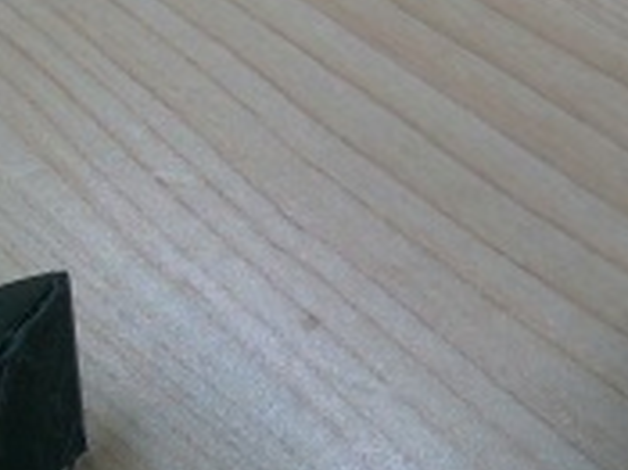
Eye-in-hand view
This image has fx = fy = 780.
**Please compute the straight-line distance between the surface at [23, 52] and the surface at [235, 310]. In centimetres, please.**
6.7

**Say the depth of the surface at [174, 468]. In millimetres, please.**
102

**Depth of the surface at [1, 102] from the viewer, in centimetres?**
13.7

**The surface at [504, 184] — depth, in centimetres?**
12.2

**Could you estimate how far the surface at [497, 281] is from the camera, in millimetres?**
113

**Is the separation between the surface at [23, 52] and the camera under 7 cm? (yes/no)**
No.

